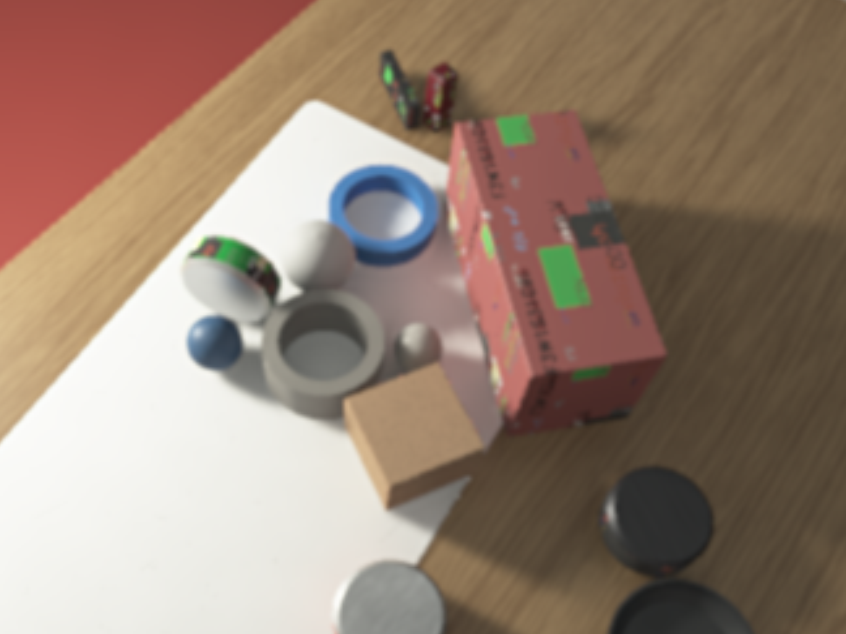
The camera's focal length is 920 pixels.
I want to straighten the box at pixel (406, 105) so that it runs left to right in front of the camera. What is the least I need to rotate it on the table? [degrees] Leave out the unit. 68
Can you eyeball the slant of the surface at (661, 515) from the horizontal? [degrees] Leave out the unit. 0
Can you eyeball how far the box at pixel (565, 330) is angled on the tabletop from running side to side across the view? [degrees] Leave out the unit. 78
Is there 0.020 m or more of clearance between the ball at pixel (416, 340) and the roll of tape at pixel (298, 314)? no
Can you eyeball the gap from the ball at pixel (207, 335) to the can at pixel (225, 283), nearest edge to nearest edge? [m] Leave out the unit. 0.013
